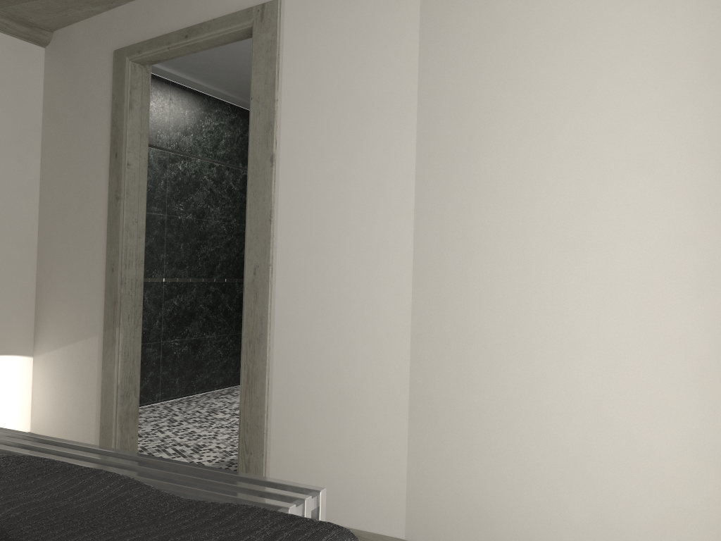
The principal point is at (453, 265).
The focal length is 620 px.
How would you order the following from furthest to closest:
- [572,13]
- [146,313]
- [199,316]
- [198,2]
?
[199,316] > [146,313] > [198,2] > [572,13]

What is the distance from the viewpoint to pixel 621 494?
7.23 feet

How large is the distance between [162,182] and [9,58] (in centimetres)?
143

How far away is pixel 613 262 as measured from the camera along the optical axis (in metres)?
2.24

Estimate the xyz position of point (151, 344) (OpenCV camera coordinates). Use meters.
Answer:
(-2.56, 0.66, 5.22)

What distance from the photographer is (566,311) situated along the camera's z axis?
2335mm

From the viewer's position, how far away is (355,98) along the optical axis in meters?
2.86

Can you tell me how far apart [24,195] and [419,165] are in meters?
3.18

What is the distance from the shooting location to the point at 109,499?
1.04 metres

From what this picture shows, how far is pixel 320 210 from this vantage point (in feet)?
9.58

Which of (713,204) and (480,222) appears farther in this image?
(480,222)

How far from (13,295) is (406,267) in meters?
3.13

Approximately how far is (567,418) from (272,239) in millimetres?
1649

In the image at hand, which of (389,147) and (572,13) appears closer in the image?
(572,13)

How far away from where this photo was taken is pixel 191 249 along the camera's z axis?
5603mm

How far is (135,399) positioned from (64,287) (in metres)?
0.96

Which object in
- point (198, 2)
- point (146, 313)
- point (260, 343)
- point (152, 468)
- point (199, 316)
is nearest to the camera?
point (152, 468)

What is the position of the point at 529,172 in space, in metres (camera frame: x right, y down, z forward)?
(0.30, -0.37, 2.43)

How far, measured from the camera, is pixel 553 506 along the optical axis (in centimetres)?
234

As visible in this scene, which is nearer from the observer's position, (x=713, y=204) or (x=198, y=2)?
(x=713, y=204)

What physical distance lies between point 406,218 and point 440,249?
23 centimetres

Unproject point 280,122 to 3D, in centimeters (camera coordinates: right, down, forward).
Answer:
(-85, -71, 302)

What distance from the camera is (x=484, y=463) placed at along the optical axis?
2.51 m
